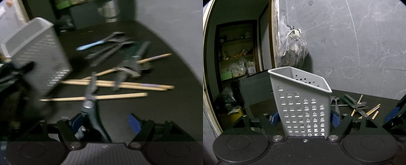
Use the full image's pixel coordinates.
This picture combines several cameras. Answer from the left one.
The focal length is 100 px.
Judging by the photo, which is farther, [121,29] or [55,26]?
[55,26]

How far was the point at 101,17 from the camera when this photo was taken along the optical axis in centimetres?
101.0

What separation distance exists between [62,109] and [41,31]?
176mm

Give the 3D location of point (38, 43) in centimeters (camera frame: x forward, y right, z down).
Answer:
(17.8, -13.4, -8.6)

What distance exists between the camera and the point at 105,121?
169 mm

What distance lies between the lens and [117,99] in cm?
19.3

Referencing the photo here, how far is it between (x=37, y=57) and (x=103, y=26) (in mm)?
416

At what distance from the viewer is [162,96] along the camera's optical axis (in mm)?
175

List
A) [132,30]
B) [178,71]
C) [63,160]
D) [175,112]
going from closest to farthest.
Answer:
[63,160]
[175,112]
[178,71]
[132,30]

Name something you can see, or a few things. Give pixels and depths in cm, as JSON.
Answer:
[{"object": "blue-handled spoon", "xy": [90, 45], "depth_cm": 34.5}, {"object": "dark counter", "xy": [173, 112], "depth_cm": 14.8}, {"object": "holder", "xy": [39, 52], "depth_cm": 18.8}]

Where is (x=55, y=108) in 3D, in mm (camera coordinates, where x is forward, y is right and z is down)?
(211, -106, 56)

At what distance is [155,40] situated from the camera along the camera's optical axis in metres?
0.314

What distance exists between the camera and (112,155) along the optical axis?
4.2 centimetres

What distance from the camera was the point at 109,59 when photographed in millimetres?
281

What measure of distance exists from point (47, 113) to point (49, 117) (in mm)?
15

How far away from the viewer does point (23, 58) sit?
16.4cm

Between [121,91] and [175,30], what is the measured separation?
26.0 cm

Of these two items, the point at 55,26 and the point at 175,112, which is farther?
the point at 55,26
